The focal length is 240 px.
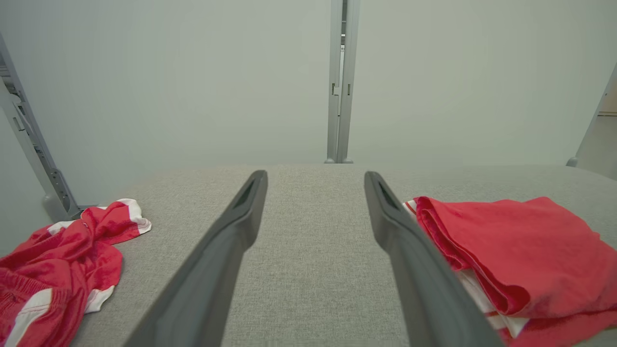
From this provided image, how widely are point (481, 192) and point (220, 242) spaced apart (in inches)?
18.27

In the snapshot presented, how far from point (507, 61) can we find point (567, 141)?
44.7cm

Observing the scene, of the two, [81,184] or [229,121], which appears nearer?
[229,121]

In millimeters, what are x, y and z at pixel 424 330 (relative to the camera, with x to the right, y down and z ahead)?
(28, 40, 56)

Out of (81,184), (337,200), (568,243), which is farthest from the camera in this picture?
(81,184)

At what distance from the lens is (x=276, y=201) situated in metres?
0.374

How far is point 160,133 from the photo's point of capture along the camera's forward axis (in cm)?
79.3

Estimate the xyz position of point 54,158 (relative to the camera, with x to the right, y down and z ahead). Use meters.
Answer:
(-0.928, -0.025, 0.813)

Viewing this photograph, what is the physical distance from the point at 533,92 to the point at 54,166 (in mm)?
1734

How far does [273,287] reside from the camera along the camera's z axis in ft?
0.794

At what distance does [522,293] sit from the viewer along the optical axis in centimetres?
17.3

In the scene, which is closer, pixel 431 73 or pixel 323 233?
pixel 323 233

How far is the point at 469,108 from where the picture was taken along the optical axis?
2.591 ft

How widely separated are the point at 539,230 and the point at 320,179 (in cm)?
30.6

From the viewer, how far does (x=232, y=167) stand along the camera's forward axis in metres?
0.505

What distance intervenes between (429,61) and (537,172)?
43.4 centimetres

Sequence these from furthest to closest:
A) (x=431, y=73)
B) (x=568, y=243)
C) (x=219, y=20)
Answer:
(x=431, y=73) > (x=219, y=20) > (x=568, y=243)

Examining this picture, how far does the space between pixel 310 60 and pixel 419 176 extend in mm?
479

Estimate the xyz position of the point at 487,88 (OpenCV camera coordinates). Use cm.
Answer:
(59.6, -25.6, 76.3)

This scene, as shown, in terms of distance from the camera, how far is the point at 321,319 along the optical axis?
0.214 m

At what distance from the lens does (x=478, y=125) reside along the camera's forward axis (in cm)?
81.6

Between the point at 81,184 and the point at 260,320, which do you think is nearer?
the point at 260,320

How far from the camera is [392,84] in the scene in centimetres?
75.2
